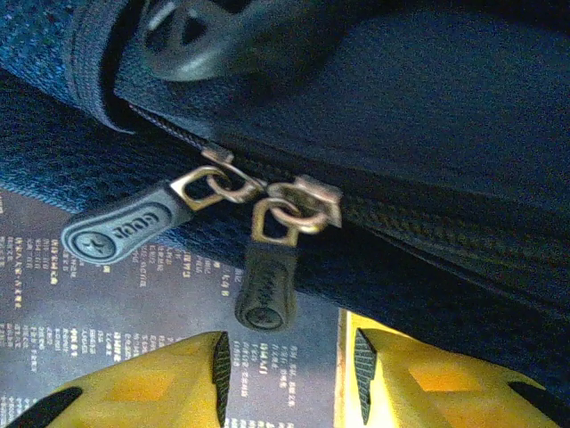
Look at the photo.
Please report the distance between the lens and point <148, 373>. Report lengths in centimeters.
7.1 centimeters
For the log: distance between point <72, 63> and point <148, 373>, in centimeters?
6.2 centimeters
Point <121, 52> or point <158, 300>, which one's closer?
point <121, 52>
How far are point <80, 69> and point <194, 413> from each other, in centimeters?
6.6 centimeters
Depth of point <80, 69> from the viewer, in centimeters?
6.3 centimeters
